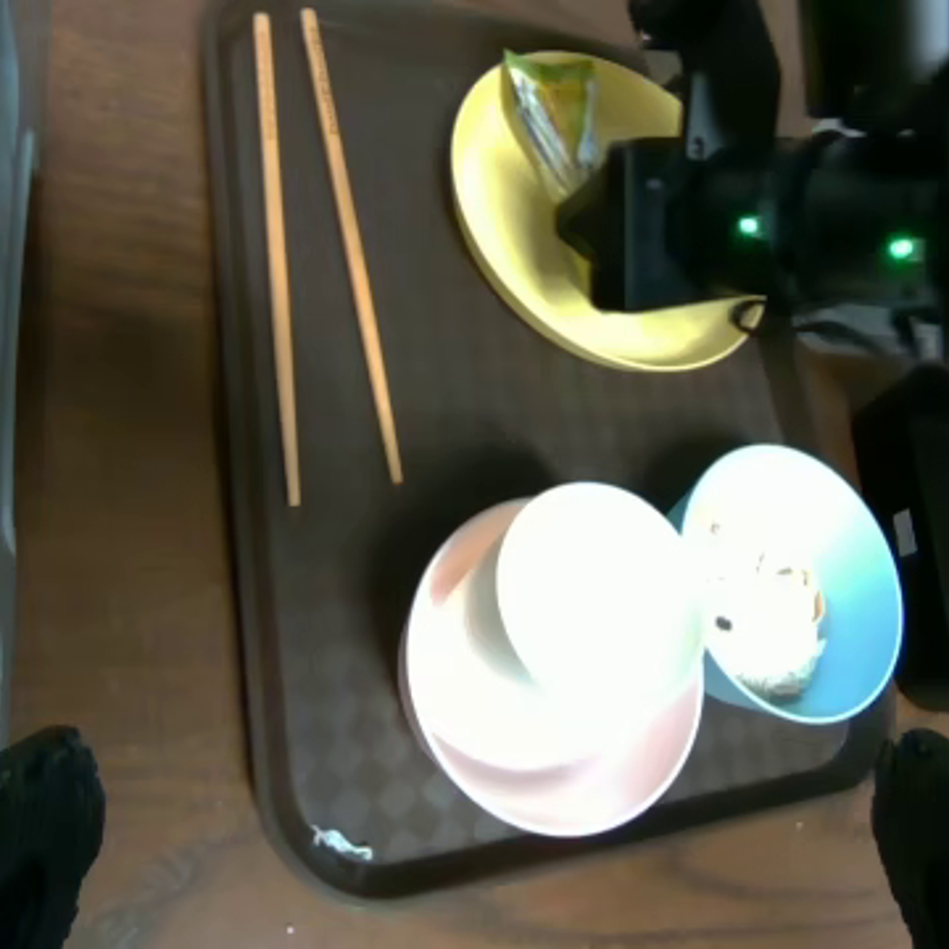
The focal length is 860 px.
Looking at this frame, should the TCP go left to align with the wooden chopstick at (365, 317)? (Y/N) Y
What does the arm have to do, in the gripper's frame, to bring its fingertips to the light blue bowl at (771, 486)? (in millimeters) right: 137 mm, down: 111 mm, forward: 293 mm
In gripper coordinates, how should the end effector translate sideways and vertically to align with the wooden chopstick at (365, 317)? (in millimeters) left: 50 mm, down: 29 mm
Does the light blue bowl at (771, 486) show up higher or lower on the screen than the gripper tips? higher
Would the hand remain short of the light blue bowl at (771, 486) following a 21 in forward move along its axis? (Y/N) N
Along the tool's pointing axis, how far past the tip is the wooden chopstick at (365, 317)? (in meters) about 0.292 m
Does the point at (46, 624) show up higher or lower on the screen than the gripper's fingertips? higher
